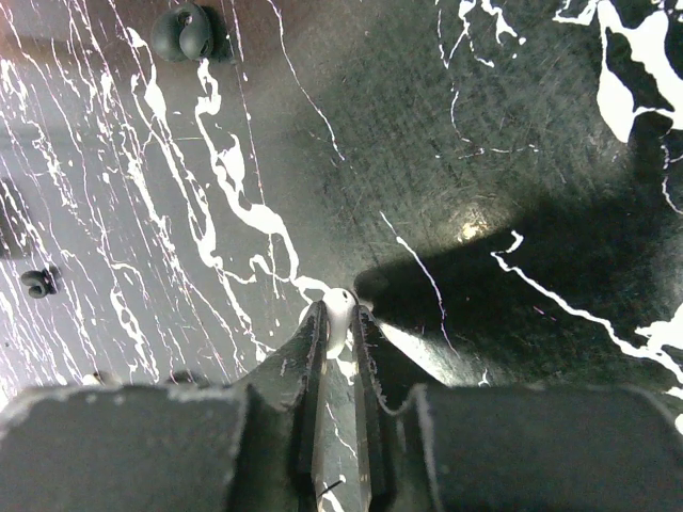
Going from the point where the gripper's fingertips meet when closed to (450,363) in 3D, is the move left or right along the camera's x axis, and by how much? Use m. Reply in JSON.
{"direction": "right", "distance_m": 0.037}

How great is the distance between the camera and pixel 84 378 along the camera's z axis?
38.1 cm

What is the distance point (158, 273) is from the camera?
0.801 feet

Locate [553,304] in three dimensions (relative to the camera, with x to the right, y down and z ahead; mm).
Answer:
(57, 12, 114)

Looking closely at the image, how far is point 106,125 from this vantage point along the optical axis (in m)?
0.236

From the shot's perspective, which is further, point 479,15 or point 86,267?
point 86,267

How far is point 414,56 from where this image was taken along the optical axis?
0.119 metres

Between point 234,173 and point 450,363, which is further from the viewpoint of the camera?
point 234,173

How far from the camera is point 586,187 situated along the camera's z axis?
0.102 metres

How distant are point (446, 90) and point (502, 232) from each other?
0.140ft

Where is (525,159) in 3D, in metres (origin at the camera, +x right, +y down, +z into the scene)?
(0.047, -0.026, 0.109)

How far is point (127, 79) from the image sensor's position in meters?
0.211

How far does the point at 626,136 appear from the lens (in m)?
0.094

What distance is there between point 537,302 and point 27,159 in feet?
1.252

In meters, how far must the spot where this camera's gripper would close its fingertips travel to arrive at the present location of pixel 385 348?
0.050

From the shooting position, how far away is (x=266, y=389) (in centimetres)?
7.7

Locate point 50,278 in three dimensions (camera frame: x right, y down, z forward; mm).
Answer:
(-261, 16, 366)

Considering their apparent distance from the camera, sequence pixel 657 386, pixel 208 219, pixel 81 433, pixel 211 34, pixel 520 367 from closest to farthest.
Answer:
1. pixel 81 433
2. pixel 657 386
3. pixel 520 367
4. pixel 211 34
5. pixel 208 219

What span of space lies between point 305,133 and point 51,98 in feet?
0.733

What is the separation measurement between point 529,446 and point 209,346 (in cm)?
22.1

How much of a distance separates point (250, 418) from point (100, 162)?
0.864 feet

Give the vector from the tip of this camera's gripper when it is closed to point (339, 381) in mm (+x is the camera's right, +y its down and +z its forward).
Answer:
(-1, 31, 24)

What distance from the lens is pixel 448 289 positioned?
0.132 metres

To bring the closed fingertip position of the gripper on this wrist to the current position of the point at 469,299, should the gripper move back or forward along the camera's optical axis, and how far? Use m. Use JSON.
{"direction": "back", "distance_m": 0.020}

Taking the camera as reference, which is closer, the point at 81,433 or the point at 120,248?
the point at 81,433

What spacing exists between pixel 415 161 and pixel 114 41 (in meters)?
0.180

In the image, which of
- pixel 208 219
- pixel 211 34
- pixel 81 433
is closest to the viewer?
pixel 81 433
